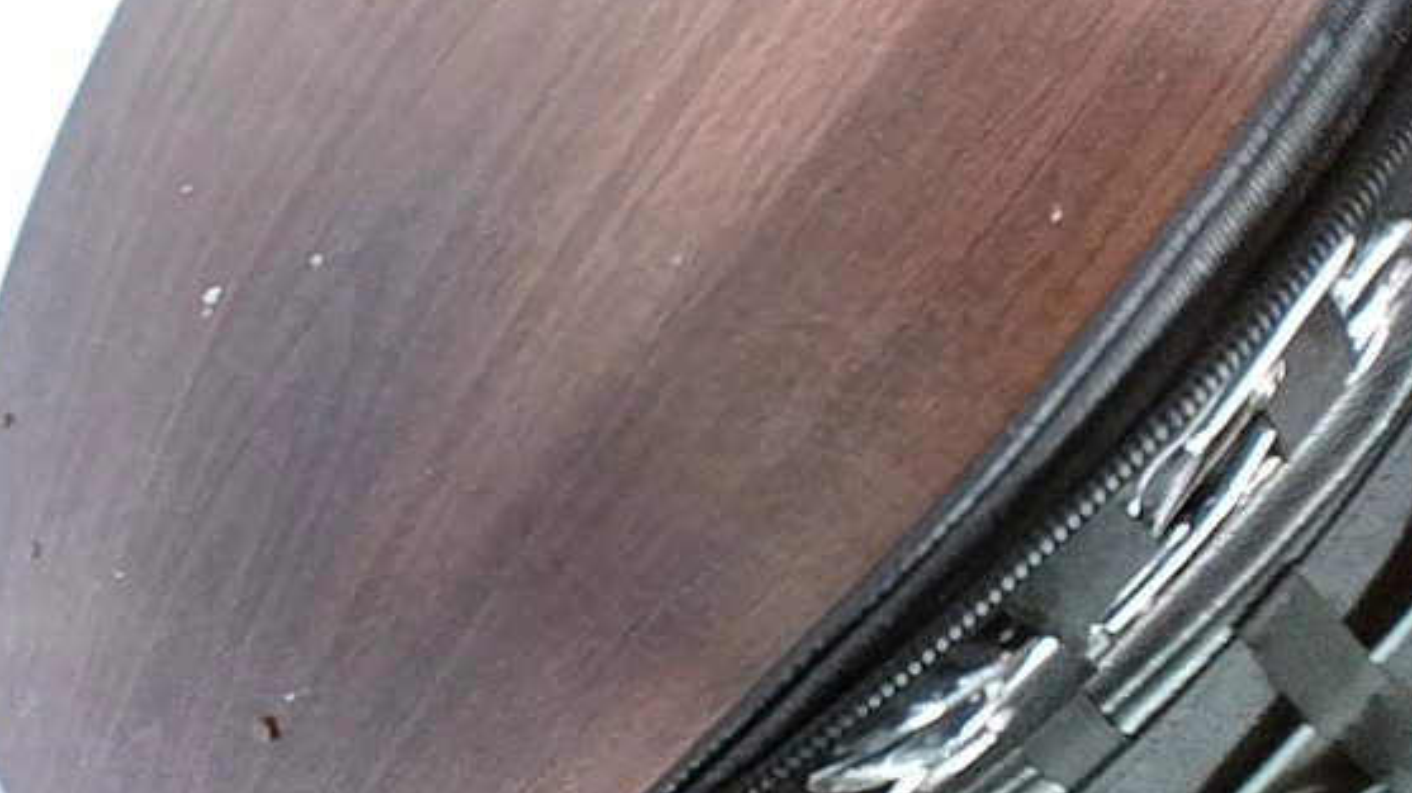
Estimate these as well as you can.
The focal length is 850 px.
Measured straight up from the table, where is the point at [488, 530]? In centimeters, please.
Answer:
about 0.0 cm
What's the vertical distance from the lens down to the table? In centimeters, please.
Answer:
about 19.0 cm
